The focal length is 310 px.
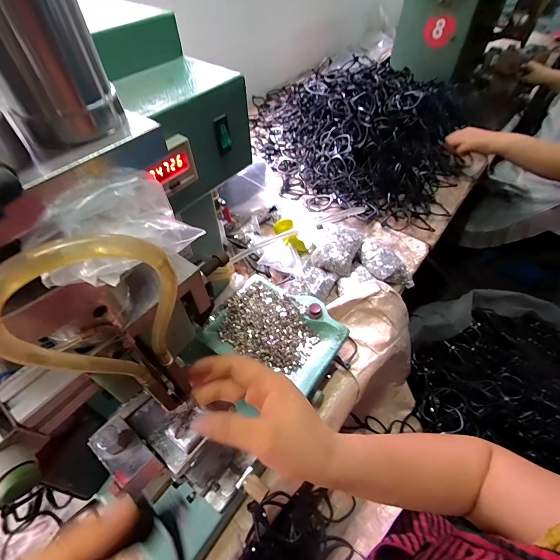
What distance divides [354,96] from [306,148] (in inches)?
6.81

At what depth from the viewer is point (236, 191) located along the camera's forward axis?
648mm

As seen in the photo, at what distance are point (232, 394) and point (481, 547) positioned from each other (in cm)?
24.7

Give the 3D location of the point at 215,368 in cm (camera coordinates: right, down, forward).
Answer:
(-5.5, 7.6, 26.7)

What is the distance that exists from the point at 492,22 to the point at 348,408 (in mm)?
1295

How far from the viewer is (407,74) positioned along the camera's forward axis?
90.5 centimetres

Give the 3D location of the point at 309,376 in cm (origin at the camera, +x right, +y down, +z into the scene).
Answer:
(4.0, 13.5, 43.4)

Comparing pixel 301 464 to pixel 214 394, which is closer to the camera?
pixel 301 464

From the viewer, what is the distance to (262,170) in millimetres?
693

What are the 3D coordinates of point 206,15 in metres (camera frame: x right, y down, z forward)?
(-0.238, -0.858, 1.011)

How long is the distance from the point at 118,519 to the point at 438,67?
1.354m

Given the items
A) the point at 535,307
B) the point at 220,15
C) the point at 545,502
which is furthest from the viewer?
the point at 220,15

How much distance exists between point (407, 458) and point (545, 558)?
0.104m

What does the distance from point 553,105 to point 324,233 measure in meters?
1.001

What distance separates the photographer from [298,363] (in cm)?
44.8

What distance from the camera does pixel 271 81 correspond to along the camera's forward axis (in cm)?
130.3

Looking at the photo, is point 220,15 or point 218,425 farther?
point 220,15

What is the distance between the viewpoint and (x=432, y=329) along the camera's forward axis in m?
0.769

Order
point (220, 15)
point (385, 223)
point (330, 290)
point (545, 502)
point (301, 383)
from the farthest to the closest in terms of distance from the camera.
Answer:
point (220, 15), point (385, 223), point (330, 290), point (301, 383), point (545, 502)

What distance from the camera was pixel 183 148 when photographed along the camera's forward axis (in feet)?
0.766

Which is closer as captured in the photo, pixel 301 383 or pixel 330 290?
pixel 301 383

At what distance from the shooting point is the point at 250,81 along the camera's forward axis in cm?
128.3

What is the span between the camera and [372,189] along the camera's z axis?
744 millimetres
